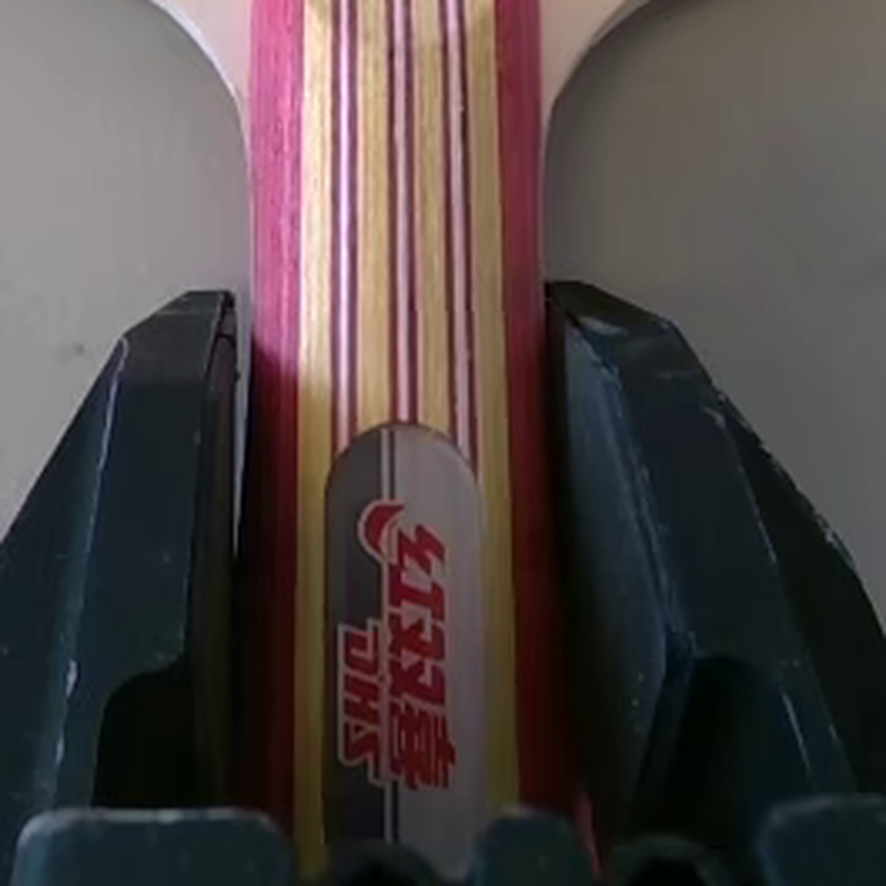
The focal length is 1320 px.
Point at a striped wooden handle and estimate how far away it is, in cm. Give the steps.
Pixel: (399, 543)
Endpoints: (256, 366), (540, 357)
Size in the image = √((540 - 256)² + (366 - 357)²) = 284 px
Physical size ≈ 2.2 cm
Distance from the camera = focal length · physical size / size in the image = 1320 · 2.2 / 284 = 10.2 cm
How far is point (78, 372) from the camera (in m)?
0.123
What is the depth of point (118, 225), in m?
0.127
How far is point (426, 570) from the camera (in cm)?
9.7
